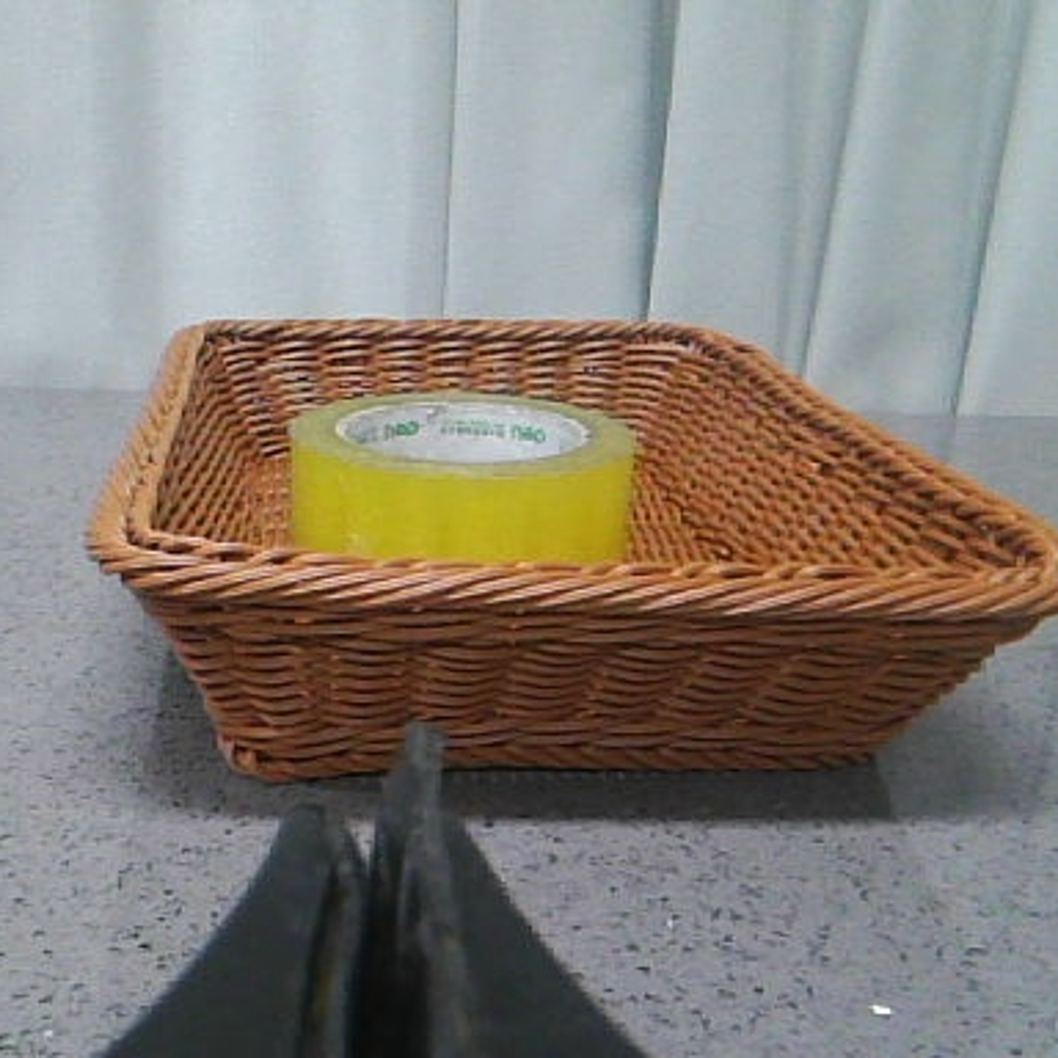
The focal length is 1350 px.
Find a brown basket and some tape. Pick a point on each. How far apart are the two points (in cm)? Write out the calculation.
Brown basket: pixel (602, 646), depth ≈ 30.8 cm
Tape: pixel (461, 478), depth ≈ 38.6 cm
Gap in the image plane ≈ 5.3 cm
Depth gap = 38.6 − 30.8 = 7.8 cm
Straight-line distance = √(gap in the image plane² + depth gap²) = √(5.3² + 7.8²) = 9.4 cm
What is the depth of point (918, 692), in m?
0.333
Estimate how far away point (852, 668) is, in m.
0.321
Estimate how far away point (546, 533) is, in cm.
39.2
